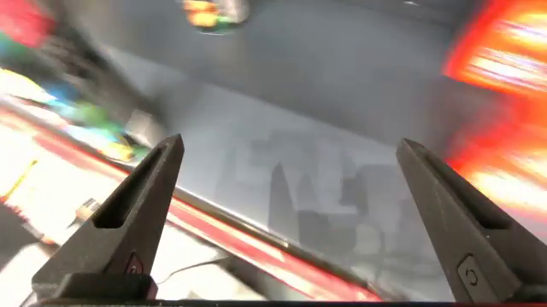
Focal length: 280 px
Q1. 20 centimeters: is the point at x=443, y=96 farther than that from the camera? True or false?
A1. true

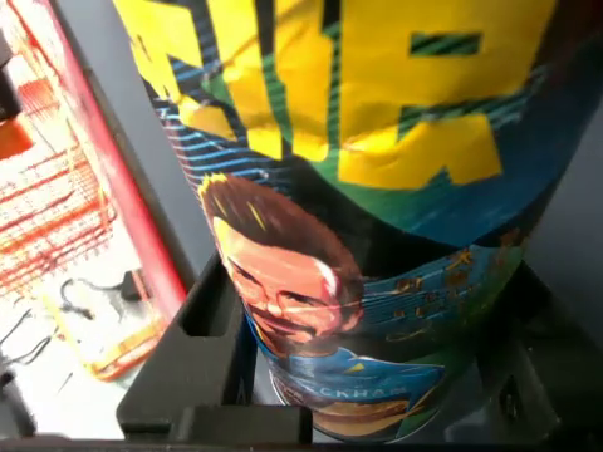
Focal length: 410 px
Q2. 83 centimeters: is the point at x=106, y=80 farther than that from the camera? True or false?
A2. false

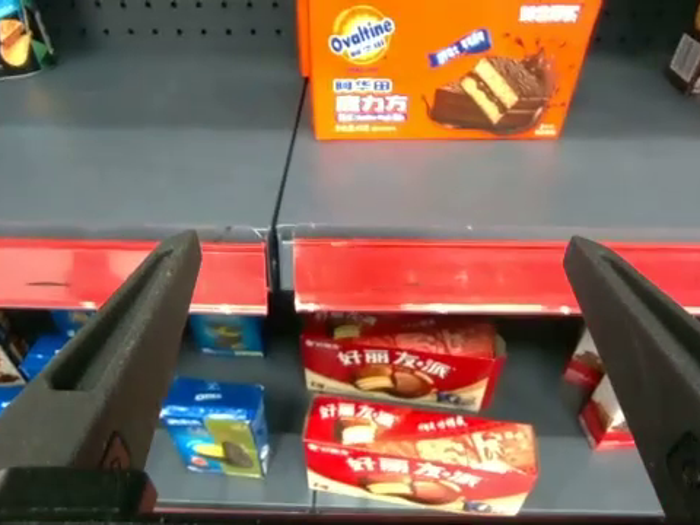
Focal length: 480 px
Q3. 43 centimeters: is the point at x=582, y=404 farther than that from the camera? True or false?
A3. true

